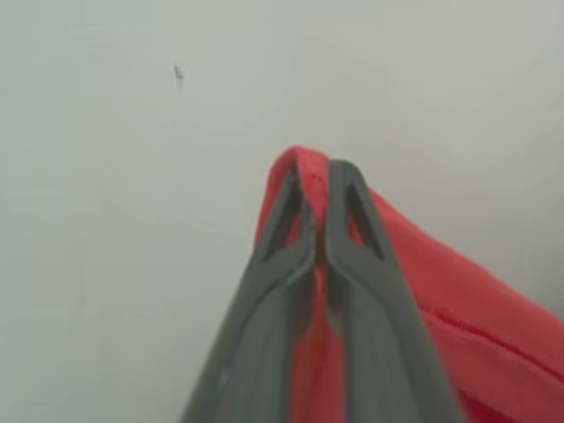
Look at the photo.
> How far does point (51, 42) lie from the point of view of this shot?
289 millimetres
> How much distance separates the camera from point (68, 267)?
352 millimetres
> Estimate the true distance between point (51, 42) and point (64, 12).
18 millimetres
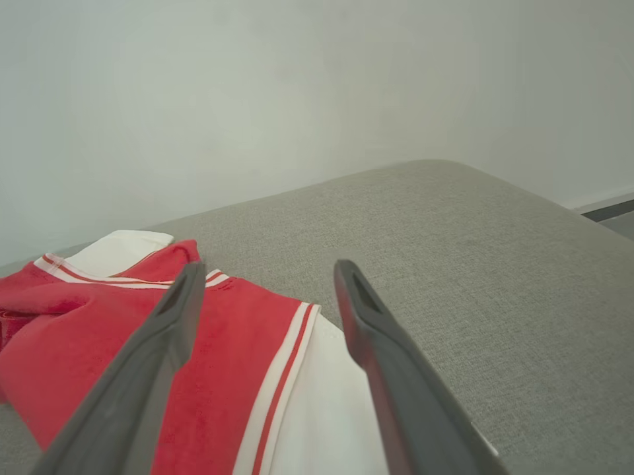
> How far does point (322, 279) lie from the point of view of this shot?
266 millimetres
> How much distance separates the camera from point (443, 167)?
483 millimetres
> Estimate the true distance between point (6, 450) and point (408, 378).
250 millimetres
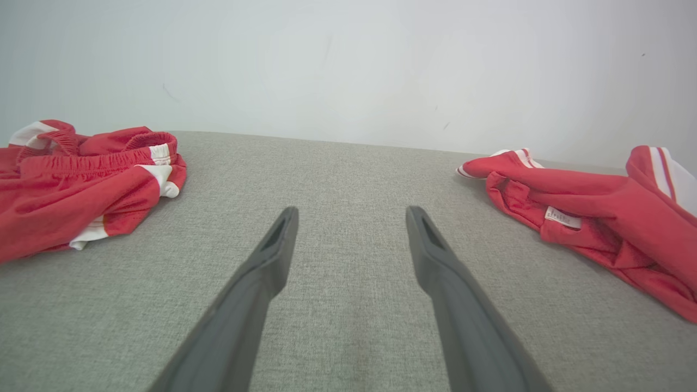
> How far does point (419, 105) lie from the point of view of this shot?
560 millimetres
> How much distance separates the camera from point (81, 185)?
193 millimetres
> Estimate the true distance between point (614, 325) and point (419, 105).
486 millimetres
